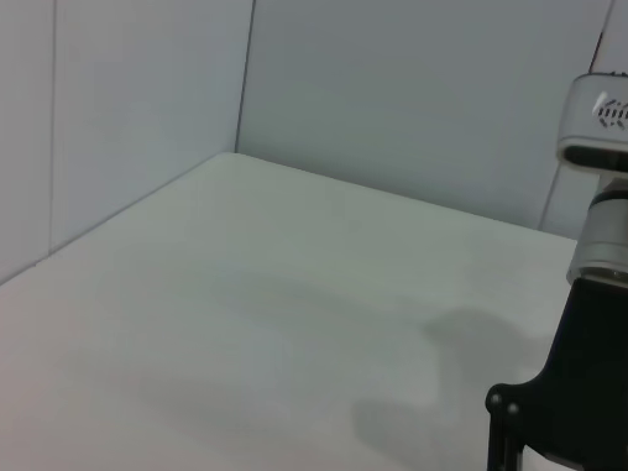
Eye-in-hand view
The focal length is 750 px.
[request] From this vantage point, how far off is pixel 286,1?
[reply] about 34.8 inches
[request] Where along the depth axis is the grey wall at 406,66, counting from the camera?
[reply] about 34.4 inches
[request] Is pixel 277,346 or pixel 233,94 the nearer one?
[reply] pixel 277,346
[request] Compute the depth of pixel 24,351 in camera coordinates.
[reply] about 19.8 inches
